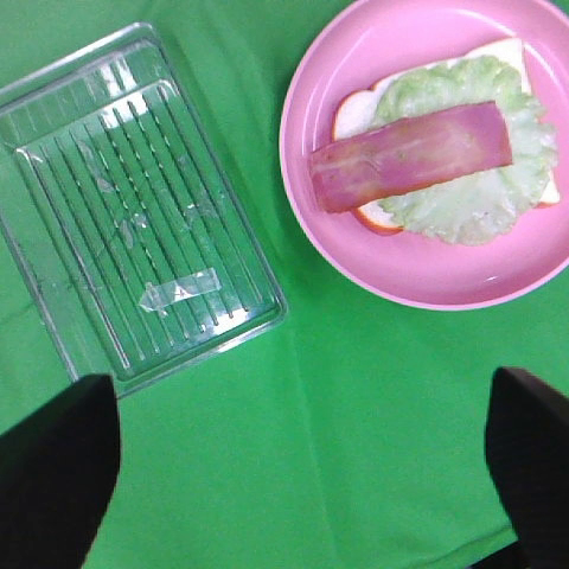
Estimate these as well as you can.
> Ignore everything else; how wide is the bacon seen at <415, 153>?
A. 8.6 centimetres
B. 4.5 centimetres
B.
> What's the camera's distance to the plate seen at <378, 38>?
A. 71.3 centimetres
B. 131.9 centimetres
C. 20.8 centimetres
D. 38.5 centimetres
D.
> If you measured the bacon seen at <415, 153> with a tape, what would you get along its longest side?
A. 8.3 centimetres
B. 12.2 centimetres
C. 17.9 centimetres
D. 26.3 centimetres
B.
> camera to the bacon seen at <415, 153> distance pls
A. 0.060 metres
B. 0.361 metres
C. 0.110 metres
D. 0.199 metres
B.
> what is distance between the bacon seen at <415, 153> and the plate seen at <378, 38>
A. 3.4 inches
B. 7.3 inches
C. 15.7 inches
A.
